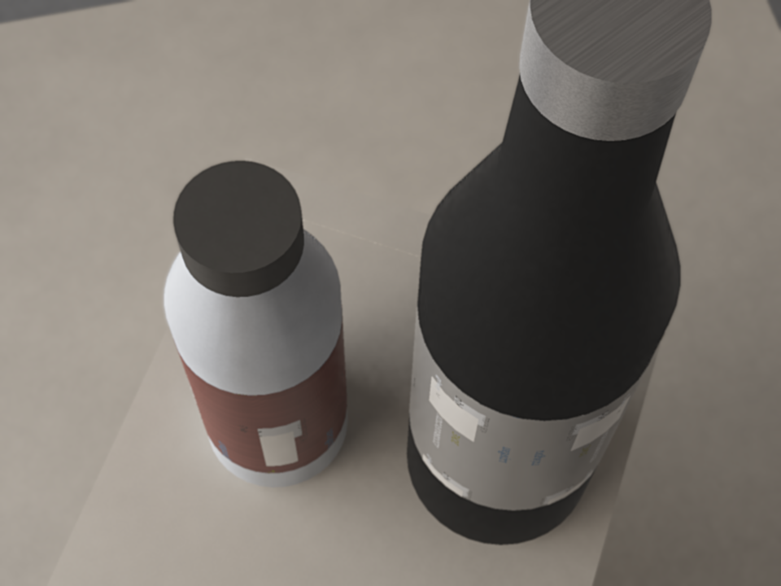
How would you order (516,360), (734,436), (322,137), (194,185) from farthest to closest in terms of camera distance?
(322,137) > (734,436) > (194,185) > (516,360)

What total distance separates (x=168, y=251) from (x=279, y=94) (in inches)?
5.93

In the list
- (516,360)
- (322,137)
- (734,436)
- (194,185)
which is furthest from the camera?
(322,137)

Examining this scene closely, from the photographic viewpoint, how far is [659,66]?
0.206 metres

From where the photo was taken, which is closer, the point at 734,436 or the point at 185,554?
the point at 185,554

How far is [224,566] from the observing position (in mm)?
402

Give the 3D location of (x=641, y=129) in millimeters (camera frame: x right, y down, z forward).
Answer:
(43, -28, 218)

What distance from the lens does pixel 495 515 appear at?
37.7 cm

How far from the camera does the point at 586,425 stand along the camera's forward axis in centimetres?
31.2

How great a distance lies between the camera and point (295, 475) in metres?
0.406

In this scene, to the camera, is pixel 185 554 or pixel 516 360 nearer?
pixel 516 360

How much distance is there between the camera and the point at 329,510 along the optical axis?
41.1 cm

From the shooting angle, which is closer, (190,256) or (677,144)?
(190,256)

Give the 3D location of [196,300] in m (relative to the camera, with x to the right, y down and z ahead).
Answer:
(-0.048, 0.002, 0.315)

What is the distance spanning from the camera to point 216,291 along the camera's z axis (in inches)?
11.95

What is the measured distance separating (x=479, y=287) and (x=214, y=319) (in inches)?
2.99

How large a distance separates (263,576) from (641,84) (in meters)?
0.245

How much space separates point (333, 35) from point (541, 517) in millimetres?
653

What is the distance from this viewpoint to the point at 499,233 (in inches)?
10.26

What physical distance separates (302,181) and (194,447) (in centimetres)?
10.5

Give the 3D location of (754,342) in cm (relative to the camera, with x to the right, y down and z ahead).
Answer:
(24.7, 3.3, 86.9)

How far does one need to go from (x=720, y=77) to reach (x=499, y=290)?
74.7 centimetres

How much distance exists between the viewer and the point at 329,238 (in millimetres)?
453
